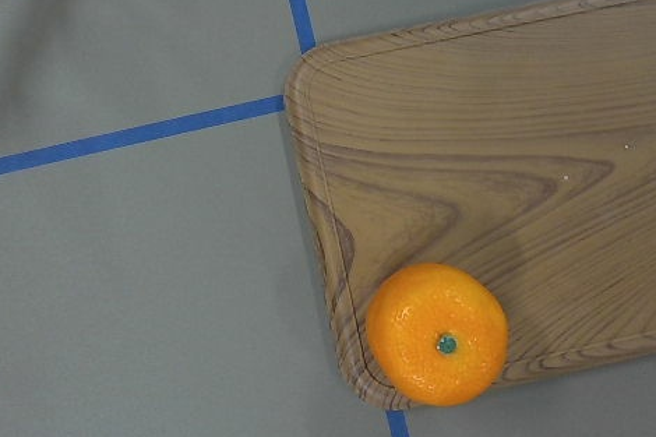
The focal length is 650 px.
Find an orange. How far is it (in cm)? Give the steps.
Pixel: (437, 327)
Opposite edges: (398, 272), (479, 394)
Apparent size = √((479 − 398)² + (394 − 272)²) = 146 px
True size ≈ 7.2 cm
Depth = focal length × true size / apparent size = 650 × 7.2 / 146 = 32.1 cm
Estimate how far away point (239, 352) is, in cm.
37.9
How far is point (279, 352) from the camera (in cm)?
37.9
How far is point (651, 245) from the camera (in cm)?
38.1
